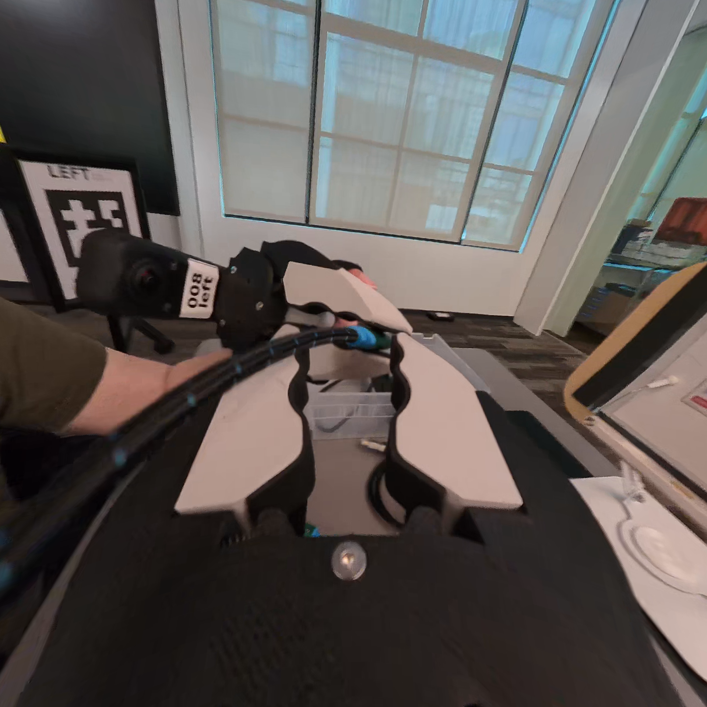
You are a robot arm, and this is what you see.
the point at 186,402 camera range	69 millimetres
the point at 189,208 camera depth	2385 millimetres
depth to the point at 623,135	2399 millimetres
camera depth of the point at 263,348	97 millimetres
the point at 679,569 to the point at 623,135 dist	3391 millimetres
camera depth of the point at 679,569	356 millimetres
